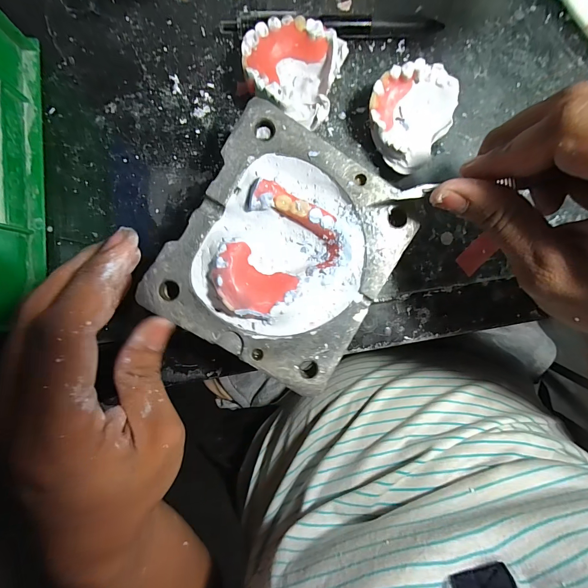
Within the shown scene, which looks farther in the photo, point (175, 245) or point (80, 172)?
point (80, 172)

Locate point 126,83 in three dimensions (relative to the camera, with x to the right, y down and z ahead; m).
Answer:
(-0.104, -0.132, 0.199)

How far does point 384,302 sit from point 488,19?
0.687ft

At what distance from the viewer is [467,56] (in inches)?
8.75

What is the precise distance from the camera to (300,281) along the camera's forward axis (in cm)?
17.9

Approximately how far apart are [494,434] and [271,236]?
0.229m

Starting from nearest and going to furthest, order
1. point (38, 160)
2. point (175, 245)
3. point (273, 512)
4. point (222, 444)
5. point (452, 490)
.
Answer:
point (175, 245) < point (38, 160) < point (452, 490) < point (273, 512) < point (222, 444)

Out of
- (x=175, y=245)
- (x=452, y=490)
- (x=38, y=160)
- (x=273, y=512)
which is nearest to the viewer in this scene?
(x=175, y=245)

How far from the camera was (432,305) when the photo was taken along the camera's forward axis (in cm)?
23.3

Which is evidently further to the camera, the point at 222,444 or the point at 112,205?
the point at 222,444

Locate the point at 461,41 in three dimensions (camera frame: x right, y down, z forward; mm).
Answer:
(116, -175, 221)

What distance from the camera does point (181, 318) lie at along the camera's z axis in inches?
6.79

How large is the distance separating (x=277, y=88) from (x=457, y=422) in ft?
0.899

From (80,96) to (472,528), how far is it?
1.175 ft

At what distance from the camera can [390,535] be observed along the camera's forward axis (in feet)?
0.681

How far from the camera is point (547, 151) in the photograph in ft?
0.409

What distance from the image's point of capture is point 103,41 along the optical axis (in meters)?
0.197

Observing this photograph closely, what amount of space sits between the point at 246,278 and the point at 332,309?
5.2 cm

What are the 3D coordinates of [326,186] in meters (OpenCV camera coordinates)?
(0.019, -0.061, 0.181)

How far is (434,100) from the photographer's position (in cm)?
20.7

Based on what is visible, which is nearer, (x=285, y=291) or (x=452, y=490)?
(x=285, y=291)

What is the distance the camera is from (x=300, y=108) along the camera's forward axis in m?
0.190

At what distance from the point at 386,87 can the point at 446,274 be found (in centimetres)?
13.0
